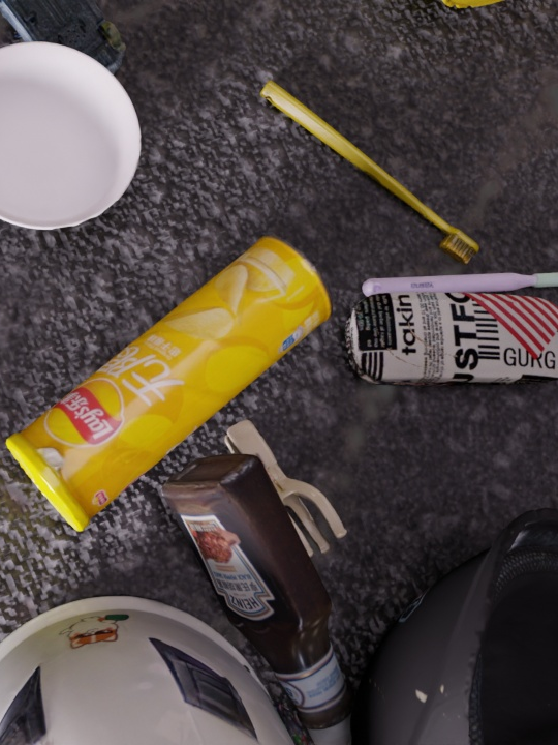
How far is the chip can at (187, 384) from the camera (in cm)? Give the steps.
Edge pixels: (37, 489), (309, 262)
Physical size across the line of sight ≈ 22.1 cm
Apparent size = √((309 - 37)² + (489 - 262)²) = 354 px
Focal length ≈ 950 px
Depth = focal length × physical size / apparent size = 950 × 22.1 / 354 = 59.3 cm
